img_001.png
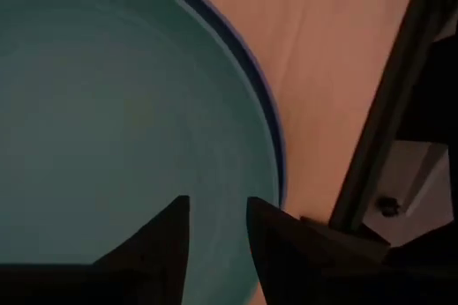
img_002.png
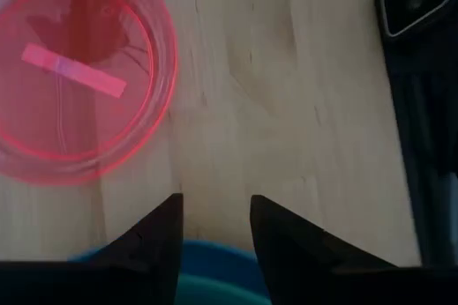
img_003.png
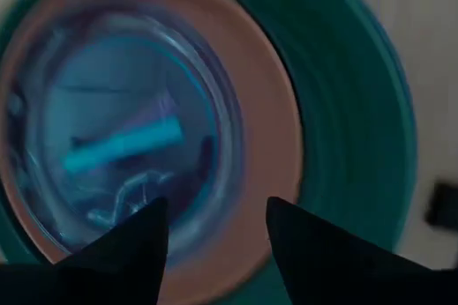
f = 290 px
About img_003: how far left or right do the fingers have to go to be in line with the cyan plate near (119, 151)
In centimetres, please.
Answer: 5.9 centimeters left
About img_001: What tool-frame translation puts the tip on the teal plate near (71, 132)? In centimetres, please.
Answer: 9.1 centimeters left, 1.1 centimeters up, 8.1 centimeters forward
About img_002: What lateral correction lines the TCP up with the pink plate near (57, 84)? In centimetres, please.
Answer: 10.4 centimeters left
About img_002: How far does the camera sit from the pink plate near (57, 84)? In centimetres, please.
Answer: 19.2 centimeters
